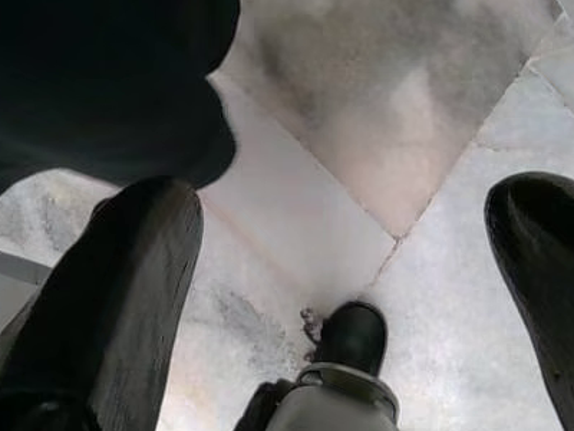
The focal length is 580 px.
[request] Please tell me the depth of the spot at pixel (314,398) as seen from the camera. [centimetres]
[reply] 30.0 centimetres.
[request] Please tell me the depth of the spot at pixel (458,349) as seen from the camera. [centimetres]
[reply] 60.3 centimetres.
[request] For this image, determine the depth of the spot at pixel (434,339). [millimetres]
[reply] 606 millimetres.
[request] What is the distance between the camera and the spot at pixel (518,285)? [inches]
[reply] 3.6 inches.
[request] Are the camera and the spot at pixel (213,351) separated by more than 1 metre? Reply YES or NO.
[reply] NO.
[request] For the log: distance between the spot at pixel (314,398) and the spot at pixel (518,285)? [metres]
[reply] 0.226 metres.
